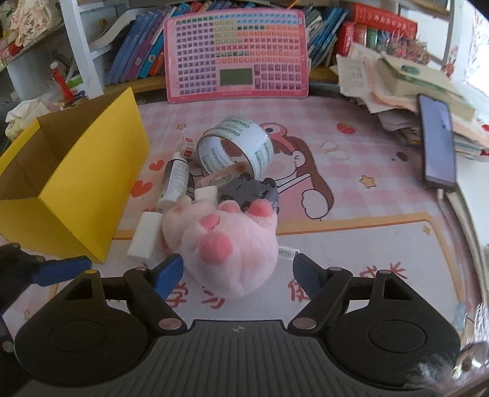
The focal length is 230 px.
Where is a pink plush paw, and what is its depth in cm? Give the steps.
Pixel: (226, 247)
Edges: (200, 255), (230, 239)
Span in the image = √((230 − 200)² + (255 − 239)²) = 34 px
True span ≈ 2.3 cm
Distance from the camera = focal length × true span ÷ span in the image = 230 × 2.3 ÷ 34 = 15.6 cm
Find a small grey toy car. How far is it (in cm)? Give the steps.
Pixel: (248, 189)
Edges: (218, 192), (278, 192)
Span in the image = 278 − 218 = 60 px
True span ≈ 6.4 cm
Distance from the camera = focal length × true span ÷ span in the image = 230 × 6.4 ÷ 60 = 24.5 cm
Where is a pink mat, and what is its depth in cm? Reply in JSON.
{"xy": [351, 214], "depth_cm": 25.3}
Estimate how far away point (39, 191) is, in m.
0.322
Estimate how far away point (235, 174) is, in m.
0.271
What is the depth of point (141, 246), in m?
0.196
